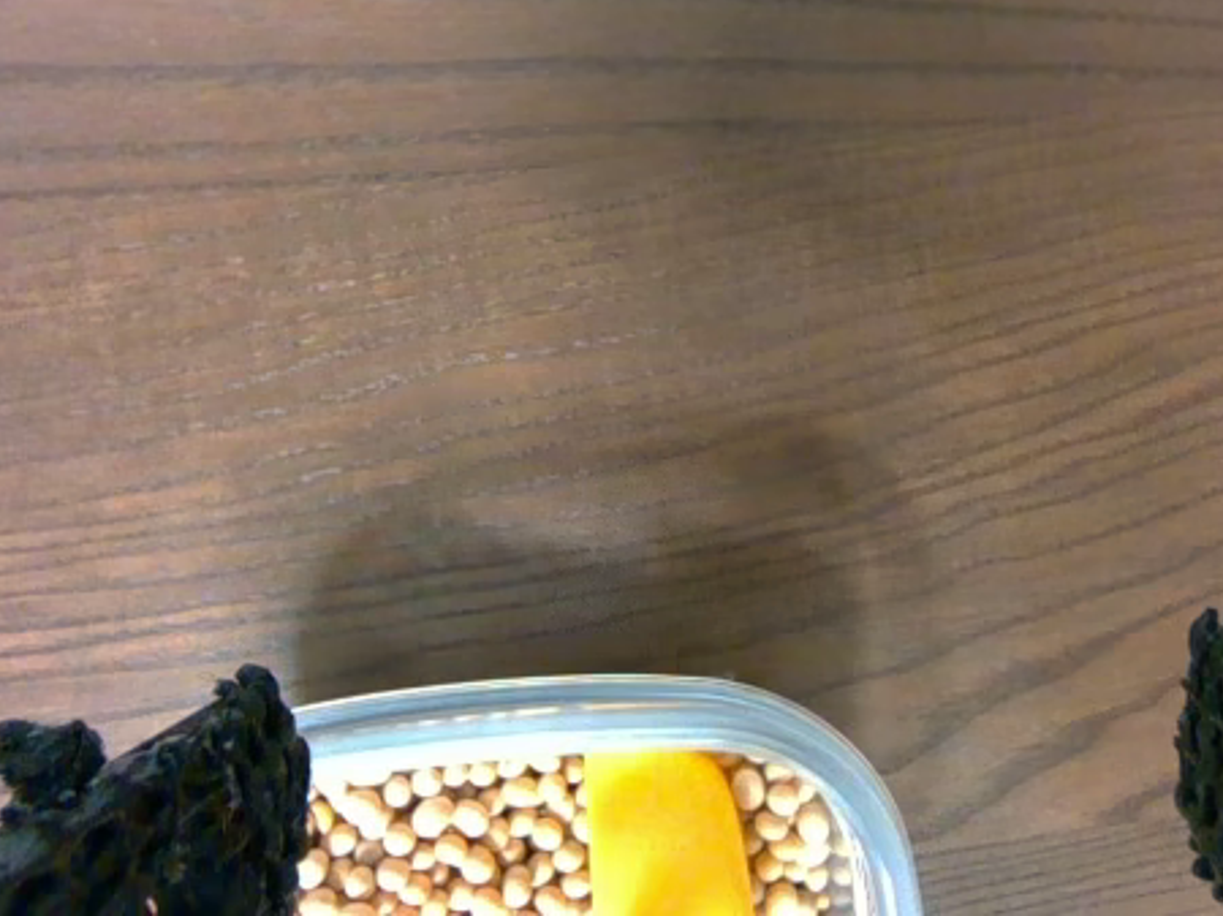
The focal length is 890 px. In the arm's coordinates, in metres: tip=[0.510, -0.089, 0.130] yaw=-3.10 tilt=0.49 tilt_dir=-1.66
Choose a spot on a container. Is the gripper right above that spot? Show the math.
Container: at (580, 713)
Where the gripper would land: (681, 585)
Offset right in the picture ≈ -0.020 m
Offset up in the picture ≈ -0.014 m
Picture right, in the arm's axes = (cos(yaw), sin(yaw)) = (cos(-3.10), sin(-3.10)) = (-0.999, -0.042)
Picture up, in the arm's axes = (-sin(yaw), cos(yaw)) = (0.042, -0.999)
Move = offset right × picture right + offset up × picture up = -0.020 × (-0.999, -0.042) + (-0.014) × (0.042, -0.999) = (0.019, 0.015) m
Target = tip + move = (0.510, -0.089) + (0.019, 0.015) = (0.529, -0.074) m
Distance to move = √(0.019² + 0.015²) = 0.024 m
Lined up (within 0.02 m)? 0.024 ≥ 0.02, so no
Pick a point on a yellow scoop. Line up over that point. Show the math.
Yellow scoop: at (664, 824)
Where the gripper would land: (681, 585)
Offset right in the picture ≈ -0.005 m
Offset up in the picture ≈ -0.038 m
Picture right, in the arm's axes = (cos(yaw), sin(yaw)) = (cos(-3.10), sin(-3.10)) = (-0.999, -0.042)
Picture up, in the arm's axes = (-sin(yaw), cos(yaw)) = (0.042, -0.999)
Move = offset right × picture right + offset up × picture up = -0.005 × (-0.999, -0.042) + (-0.038) × (0.042, -0.999) = (0.003, 0.038) m
Target = tip + move = (0.510, -0.089) + (0.003, 0.038) = (0.513, -0.051) m
Distance to move = √(0.003² + 0.038²) = 0.038 m
Already lined up (within 0.02 m)? 0.038 ≥ 0.02, so no
